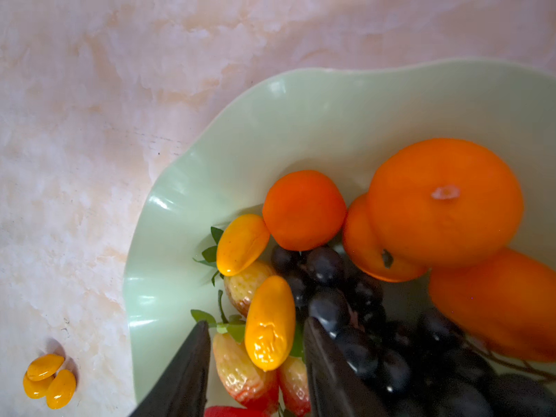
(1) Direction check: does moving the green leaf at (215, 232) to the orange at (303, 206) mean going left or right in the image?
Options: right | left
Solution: right
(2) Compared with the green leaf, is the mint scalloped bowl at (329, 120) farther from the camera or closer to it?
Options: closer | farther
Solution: closer
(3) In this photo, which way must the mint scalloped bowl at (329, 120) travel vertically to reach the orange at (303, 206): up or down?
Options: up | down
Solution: down
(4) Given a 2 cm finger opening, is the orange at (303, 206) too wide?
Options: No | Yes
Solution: Yes
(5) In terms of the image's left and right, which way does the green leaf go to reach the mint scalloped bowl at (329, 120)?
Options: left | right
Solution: right
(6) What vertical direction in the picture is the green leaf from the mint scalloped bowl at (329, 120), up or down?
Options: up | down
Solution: down
